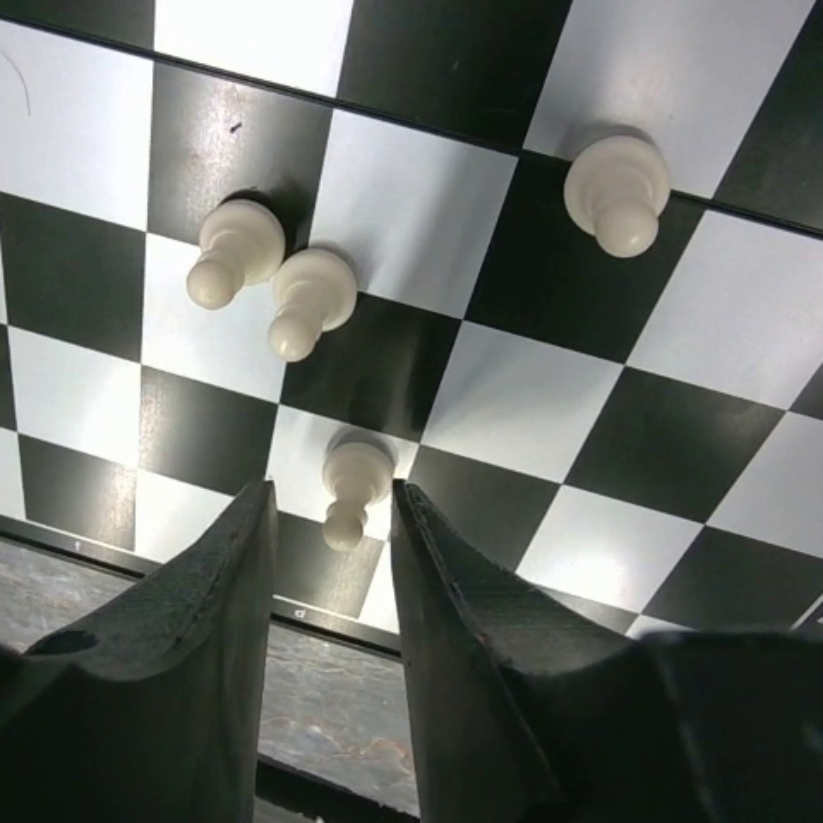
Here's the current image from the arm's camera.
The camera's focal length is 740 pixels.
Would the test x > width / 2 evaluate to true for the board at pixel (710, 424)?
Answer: Yes.
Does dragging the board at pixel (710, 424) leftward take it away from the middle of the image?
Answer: No.
